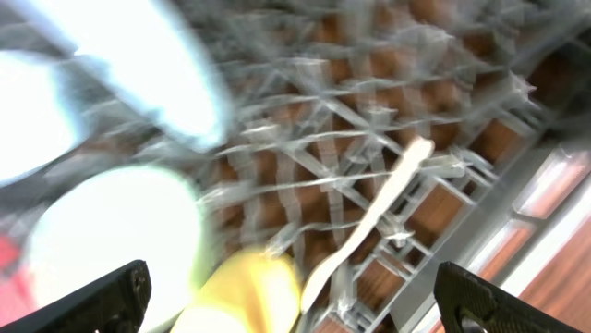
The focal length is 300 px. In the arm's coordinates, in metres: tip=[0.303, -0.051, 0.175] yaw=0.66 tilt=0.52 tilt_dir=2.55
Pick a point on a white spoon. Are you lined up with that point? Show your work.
White spoon: pixel (369, 222)
Going straight down, the gripper lands at: (328, 217)
Error right in the image: about 0.035 m
Error up in the image: about -0.003 m
Image right, in the arm's axes = (cos(yaw), sin(yaw)) = (cos(0.66), sin(0.66)) = (0.790, 0.613)
Image up, in the arm's axes = (-sin(yaw), cos(yaw)) = (-0.613, 0.790)
Move = error right * image right + error up * image up = 0.035 * (0.790, 0.613) + (-0.003) * (-0.613, 0.790) = (0.029, 0.019) m
Goal = tip + move = (0.303, -0.051) + (0.029, 0.019) = (0.332, -0.032) m
Length of the move = sqrt(0.029^2 + 0.019^2) = 0.035 m
Lined up (within 0.02 m)? 0.035 >= 0.02, so no
